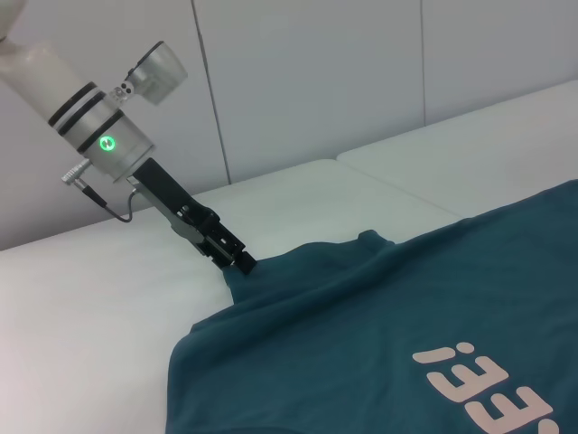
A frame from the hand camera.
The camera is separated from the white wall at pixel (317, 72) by 87.9 cm.
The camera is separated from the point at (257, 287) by 57.0 cm.
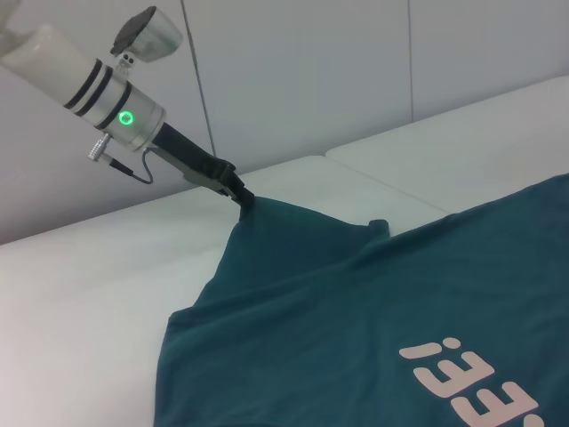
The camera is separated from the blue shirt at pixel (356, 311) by 49.6 cm.
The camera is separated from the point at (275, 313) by 50.0 cm.
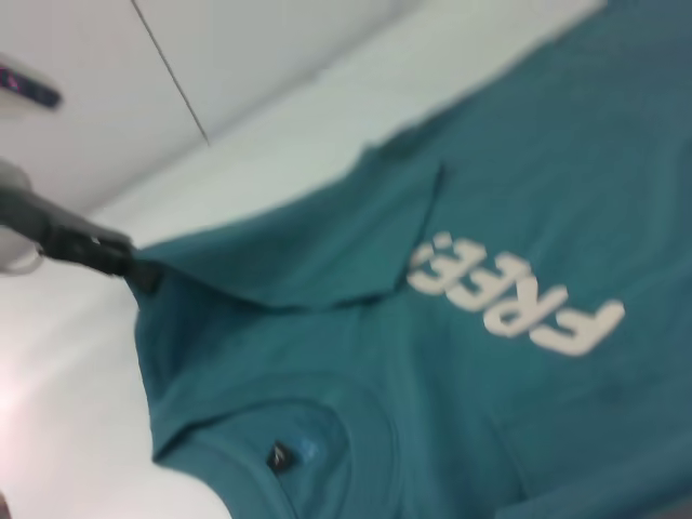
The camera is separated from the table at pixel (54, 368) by 55.9 cm.
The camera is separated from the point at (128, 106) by 86.5 cm.
